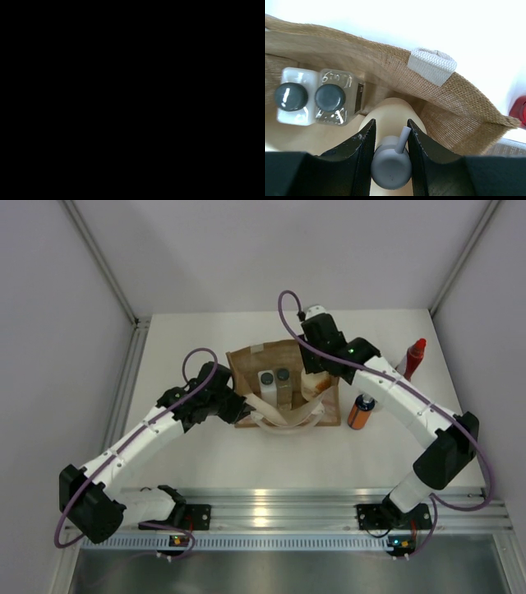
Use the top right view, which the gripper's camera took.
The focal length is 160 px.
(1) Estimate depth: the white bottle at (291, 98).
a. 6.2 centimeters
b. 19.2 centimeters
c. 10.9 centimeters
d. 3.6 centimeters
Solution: b.
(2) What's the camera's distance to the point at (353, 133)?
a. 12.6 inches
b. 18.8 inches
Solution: a.
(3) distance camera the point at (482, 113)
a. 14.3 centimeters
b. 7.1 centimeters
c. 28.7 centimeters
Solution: a.
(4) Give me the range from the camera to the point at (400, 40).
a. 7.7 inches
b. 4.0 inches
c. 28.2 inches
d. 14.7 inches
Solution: d.
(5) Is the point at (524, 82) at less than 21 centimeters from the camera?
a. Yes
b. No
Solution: b.
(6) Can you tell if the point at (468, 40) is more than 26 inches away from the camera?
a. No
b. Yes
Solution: a.
